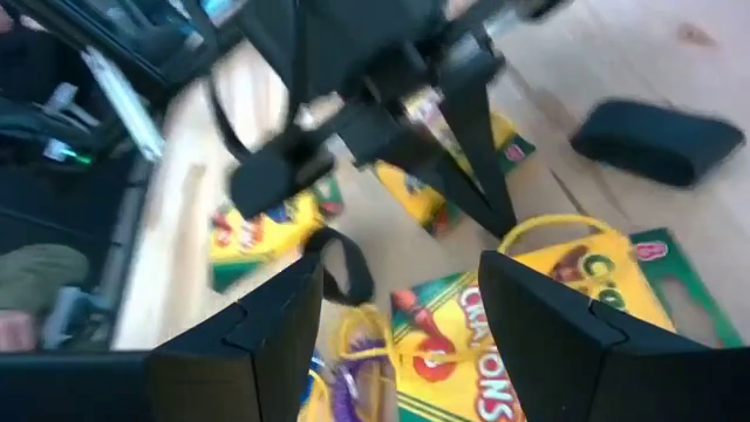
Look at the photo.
Query: How far should I advance the hand so its fingertips are level with the flat black block at [662, 141]? Answer in centimeters.
Result: 4.7
Query: How far left or right of the fingertips is the flat black block at [662, 141]? Answer in centimeters.
Result: right by 9.8
Query: For the gripper to line up with the flat black block at [662, 141], what vertical move in the gripper's own frame is needed? Answer in centimeters.
Result: up by 3.0
